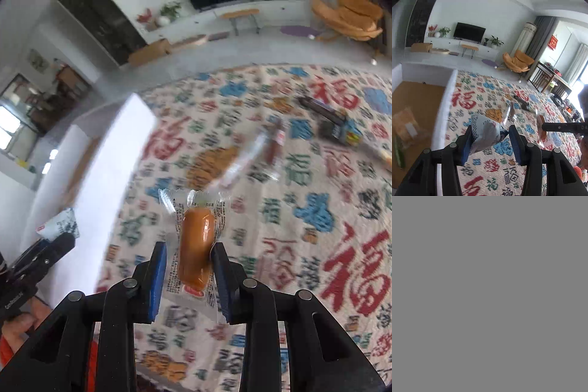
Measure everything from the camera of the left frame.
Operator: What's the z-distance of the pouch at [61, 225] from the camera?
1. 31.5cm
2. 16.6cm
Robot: 2.
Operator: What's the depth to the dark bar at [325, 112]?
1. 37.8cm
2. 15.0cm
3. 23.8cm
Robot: 3.
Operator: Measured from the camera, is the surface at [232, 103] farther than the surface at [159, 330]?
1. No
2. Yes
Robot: 2.
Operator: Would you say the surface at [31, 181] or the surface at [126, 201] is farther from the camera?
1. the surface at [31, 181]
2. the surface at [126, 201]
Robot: 1.
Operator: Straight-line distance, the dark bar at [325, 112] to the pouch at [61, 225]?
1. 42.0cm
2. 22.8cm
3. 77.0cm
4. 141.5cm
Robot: 1.
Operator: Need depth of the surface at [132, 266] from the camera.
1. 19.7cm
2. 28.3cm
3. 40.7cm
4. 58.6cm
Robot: 2.
